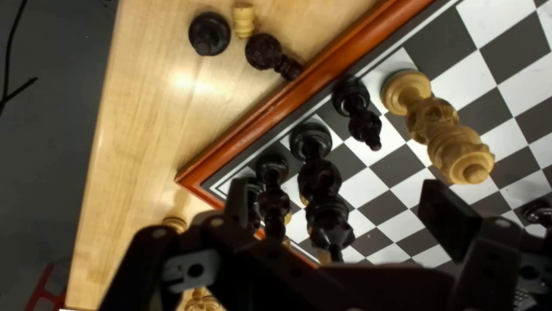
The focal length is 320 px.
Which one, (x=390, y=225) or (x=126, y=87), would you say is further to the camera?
(x=390, y=225)

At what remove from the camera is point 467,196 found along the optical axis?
1.054 feet

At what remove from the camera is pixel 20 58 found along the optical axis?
3.412ft

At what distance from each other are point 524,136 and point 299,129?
19.9 centimetres

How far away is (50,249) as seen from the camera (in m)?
1.625

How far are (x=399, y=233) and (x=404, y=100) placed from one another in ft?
0.593

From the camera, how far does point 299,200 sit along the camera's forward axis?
1.051 ft

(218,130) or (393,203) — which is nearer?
(218,130)

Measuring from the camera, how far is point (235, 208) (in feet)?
0.411

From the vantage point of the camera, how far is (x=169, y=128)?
288 millimetres

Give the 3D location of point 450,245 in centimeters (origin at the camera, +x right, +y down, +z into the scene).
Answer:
(7.4, 3.8, 13.4)

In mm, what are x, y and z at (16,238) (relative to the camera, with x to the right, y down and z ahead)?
(-1283, 406, 1562)

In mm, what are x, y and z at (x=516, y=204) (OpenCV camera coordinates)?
(250, 51, 331)

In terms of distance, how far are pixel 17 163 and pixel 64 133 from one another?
0.926 ft

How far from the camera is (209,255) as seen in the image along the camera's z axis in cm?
11.0

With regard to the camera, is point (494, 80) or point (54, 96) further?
point (54, 96)

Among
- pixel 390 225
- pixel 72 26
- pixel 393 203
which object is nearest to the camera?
pixel 393 203

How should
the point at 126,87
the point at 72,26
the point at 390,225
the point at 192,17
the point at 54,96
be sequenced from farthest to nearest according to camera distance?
the point at 54,96 → the point at 72,26 → the point at 390,225 → the point at 126,87 → the point at 192,17

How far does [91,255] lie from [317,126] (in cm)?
33.3

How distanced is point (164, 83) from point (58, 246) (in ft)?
5.821

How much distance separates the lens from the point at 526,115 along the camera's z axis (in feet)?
0.870

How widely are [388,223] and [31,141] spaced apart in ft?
4.609

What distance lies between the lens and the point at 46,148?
1259 millimetres
